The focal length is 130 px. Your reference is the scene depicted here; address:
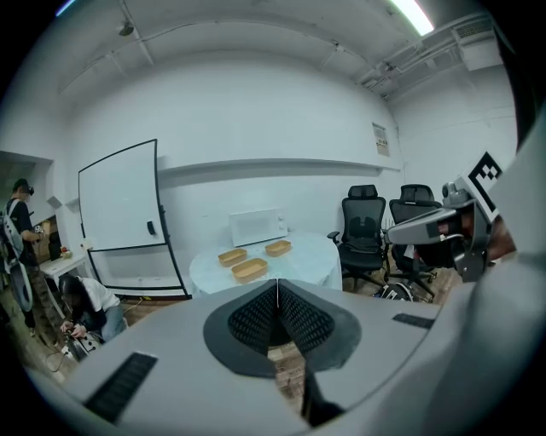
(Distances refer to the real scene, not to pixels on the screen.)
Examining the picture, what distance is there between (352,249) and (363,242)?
16.9 cm

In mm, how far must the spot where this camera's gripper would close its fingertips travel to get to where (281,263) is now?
598

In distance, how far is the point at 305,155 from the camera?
127.4 cm

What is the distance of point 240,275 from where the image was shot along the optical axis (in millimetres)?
570

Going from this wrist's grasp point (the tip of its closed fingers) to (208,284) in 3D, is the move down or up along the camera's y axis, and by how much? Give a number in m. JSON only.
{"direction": "down", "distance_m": 0.257}

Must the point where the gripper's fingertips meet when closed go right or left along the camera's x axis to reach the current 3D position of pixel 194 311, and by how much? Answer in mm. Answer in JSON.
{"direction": "left", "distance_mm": 54}

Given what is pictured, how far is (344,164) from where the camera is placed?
1572 mm

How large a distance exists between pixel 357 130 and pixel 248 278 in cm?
217.5

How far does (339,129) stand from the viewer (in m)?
1.358

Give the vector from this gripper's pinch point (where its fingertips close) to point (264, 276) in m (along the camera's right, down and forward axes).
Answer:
(-0.053, 0.224, 0.460)

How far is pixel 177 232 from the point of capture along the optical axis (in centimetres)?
117.2

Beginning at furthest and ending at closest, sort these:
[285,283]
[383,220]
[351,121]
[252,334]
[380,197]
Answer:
1. [383,220]
2. [351,121]
3. [380,197]
4. [285,283]
5. [252,334]

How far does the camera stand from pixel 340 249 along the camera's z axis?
1364 mm

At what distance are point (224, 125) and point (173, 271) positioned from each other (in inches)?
64.92

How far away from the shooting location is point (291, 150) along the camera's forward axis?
1.227m

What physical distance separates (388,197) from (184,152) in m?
3.083

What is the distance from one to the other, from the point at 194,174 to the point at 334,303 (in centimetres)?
146.5

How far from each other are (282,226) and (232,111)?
3.996ft

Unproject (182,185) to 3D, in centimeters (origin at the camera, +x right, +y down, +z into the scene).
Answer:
(-93.1, -32.8, 113.3)

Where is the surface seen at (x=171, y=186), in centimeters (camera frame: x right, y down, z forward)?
(-106.3, -32.3, 109.9)

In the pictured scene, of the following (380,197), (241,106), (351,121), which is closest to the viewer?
(241,106)

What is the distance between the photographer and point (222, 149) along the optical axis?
3.462ft

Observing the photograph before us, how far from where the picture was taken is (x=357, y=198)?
4.651 ft

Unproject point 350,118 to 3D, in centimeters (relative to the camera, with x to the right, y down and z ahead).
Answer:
(106.0, -138.6, 138.9)

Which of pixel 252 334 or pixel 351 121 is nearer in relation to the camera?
pixel 252 334

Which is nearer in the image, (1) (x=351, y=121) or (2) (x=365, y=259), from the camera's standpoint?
(2) (x=365, y=259)

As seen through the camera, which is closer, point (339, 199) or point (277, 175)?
point (277, 175)
